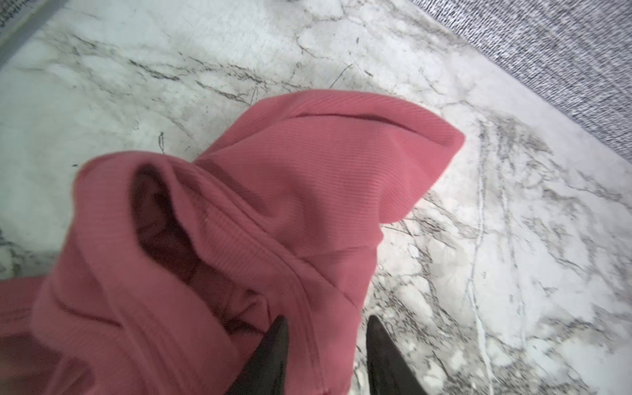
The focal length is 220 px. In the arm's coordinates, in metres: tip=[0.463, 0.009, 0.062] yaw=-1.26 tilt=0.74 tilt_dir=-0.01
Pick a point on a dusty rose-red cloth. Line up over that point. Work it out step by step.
Dusty rose-red cloth: pixel (229, 240)
Going straight down, the gripper lands at: (316, 323)
Offset right in the image ~ -0.040 m
Offset up in the image ~ 0.035 m
Image right, in the arm's axes = (cos(yaw), sin(yaw)) = (cos(-1.26), sin(-1.26)) = (0.306, -0.952)
Image up, in the arm's axes = (-sin(yaw), cos(yaw)) = (0.952, 0.306)
Move = offset right * image right + offset up * image up = -0.040 * (0.306, -0.952) + 0.035 * (0.952, 0.306) = (0.021, 0.049) m
Goal = tip + move = (0.463, 0.009) + (0.021, 0.049) = (0.484, 0.058) m
Length of the move = sqrt(0.021**2 + 0.049**2) = 0.053 m
Lined up already (within 0.02 m)? 0.053 >= 0.02, so no
